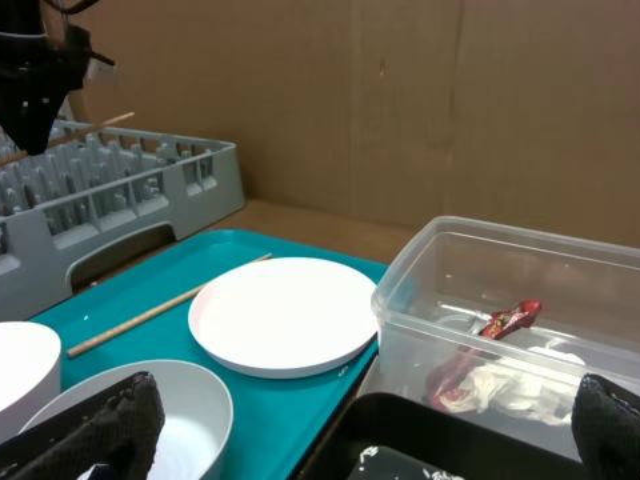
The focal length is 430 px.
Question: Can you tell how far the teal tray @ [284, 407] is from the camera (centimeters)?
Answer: 32.8 centimeters

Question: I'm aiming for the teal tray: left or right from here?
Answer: left

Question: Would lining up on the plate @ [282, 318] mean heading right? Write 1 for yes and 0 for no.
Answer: 0

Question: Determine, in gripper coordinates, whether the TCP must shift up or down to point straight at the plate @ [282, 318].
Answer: down

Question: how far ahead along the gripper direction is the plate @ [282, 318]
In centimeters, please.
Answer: 28.0 centimeters

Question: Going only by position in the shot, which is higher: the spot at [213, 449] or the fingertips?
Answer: the fingertips

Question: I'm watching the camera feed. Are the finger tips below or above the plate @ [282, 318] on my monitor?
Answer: below

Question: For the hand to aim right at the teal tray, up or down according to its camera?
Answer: down

